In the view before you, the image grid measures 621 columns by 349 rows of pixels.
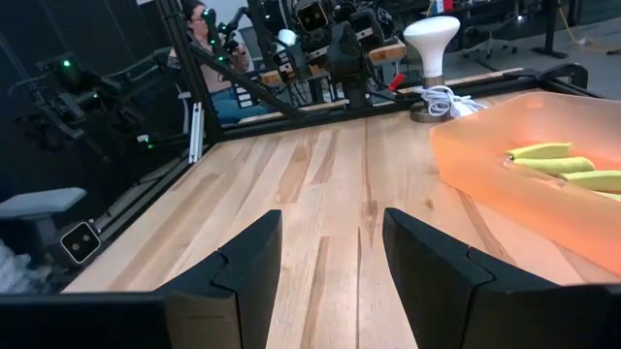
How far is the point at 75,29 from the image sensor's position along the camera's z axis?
249.4 centimetres

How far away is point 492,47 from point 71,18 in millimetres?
4613

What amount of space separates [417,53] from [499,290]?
2.095 feet

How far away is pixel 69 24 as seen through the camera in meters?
2.457

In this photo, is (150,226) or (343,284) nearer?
(343,284)

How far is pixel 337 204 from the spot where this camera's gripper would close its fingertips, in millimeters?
313

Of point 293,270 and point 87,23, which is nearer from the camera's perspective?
point 293,270

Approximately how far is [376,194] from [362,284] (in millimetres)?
156

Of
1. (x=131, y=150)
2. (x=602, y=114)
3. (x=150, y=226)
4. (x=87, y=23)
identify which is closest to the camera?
(x=602, y=114)

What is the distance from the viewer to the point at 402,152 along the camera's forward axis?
0.513m

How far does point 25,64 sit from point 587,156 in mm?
2916

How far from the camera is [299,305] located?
0.926ft

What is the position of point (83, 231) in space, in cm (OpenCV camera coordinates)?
(-30.2, 8.1, 42.1)

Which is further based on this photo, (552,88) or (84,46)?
(84,46)

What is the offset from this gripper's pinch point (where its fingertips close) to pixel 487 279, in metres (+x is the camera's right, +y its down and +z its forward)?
(0.025, 0.003, -0.046)

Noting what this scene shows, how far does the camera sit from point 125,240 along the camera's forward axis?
1.504ft

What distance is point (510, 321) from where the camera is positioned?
0.174 ft

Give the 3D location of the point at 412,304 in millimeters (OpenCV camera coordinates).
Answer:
(30, 38, 90)

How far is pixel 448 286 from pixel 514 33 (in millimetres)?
4979

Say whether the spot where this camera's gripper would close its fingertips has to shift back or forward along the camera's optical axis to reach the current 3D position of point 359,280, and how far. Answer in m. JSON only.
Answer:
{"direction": "forward", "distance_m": 0.184}

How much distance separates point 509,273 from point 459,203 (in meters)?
0.325

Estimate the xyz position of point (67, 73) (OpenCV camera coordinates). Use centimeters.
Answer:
(-51.6, -20.8, 66.9)

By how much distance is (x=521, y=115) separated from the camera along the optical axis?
43.3 cm

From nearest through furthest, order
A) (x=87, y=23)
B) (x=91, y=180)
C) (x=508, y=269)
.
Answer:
(x=508, y=269)
(x=91, y=180)
(x=87, y=23)

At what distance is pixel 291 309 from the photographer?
281 mm

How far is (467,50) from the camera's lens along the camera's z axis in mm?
4107

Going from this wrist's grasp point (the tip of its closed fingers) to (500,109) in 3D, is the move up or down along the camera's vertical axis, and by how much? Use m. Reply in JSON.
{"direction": "up", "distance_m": 0.101}
